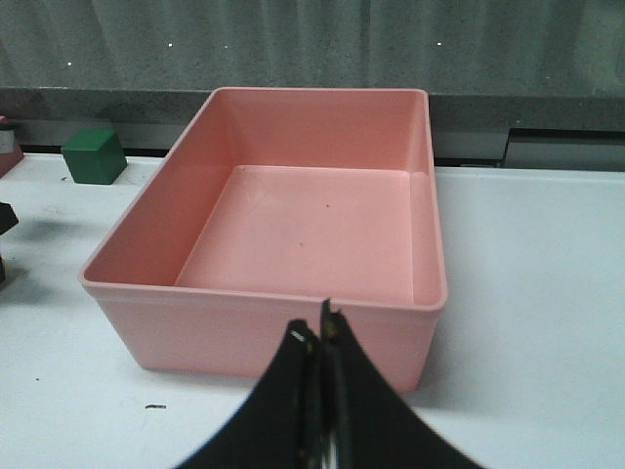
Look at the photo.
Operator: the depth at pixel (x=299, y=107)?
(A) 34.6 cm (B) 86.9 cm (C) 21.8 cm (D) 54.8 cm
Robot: (D)
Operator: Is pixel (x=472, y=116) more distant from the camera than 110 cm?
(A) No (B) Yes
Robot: (A)
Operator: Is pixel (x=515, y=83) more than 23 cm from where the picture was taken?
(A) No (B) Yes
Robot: (B)
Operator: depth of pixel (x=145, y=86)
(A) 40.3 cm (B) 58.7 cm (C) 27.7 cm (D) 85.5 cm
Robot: (B)
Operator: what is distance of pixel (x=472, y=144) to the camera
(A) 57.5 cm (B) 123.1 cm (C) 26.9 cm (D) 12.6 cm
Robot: (A)
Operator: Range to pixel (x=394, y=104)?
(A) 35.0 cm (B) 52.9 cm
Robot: (B)
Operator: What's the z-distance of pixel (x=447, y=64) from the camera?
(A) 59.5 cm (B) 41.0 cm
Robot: (A)
